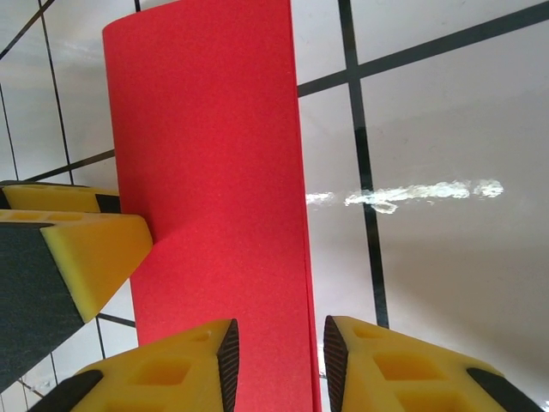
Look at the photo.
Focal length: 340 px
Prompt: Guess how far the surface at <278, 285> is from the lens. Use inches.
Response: Depth: 5.1 in.

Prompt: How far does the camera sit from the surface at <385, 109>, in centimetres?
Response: Approximately 9.8 cm.

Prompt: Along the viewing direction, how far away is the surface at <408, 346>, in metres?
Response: The camera is 0.071 m from the surface at <408, 346>.

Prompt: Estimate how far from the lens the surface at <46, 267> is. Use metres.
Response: About 0.101 m.

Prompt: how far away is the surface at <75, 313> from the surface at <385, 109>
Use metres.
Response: The distance is about 0.115 m.

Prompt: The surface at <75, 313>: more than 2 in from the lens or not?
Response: Yes.

